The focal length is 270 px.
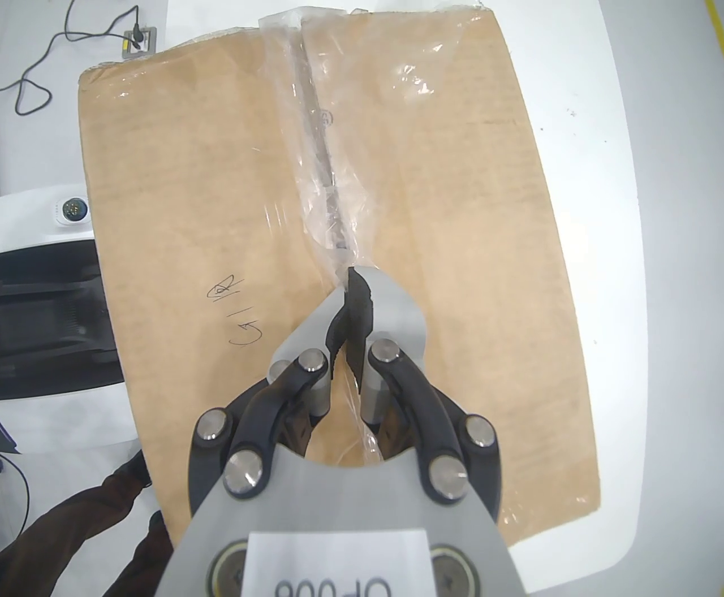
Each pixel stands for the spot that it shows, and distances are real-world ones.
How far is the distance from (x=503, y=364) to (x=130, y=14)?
1.473m

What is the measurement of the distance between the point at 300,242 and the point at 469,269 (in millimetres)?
87

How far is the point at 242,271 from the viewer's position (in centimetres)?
12.9

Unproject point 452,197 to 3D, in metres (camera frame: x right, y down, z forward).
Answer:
(0.053, -0.046, 0.139)

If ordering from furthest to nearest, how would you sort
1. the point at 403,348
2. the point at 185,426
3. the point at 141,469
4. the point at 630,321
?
1. the point at 141,469
2. the point at 630,321
3. the point at 185,426
4. the point at 403,348

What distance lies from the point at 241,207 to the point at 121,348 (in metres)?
0.089

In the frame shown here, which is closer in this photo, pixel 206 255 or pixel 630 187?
pixel 206 255

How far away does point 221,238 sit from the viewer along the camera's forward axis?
0.421 feet

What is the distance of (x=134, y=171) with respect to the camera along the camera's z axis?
129 millimetres

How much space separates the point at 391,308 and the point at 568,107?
0.437m

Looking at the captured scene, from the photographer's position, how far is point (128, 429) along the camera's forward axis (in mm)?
540

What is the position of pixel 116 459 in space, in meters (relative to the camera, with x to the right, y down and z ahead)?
(-0.734, 0.544, 0.805)

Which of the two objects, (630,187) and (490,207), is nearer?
(490,207)

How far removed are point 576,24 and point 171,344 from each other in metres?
0.610

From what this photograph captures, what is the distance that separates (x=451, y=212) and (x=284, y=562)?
14.3 cm

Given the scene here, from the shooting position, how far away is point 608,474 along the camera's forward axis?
0.320 meters

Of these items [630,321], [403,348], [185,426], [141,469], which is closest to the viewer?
[403,348]

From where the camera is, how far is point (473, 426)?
6.9 centimetres

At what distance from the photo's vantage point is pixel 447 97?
142mm

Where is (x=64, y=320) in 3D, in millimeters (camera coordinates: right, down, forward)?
(-628, 75, 565)

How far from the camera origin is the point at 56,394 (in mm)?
500

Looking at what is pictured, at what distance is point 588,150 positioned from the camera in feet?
1.085
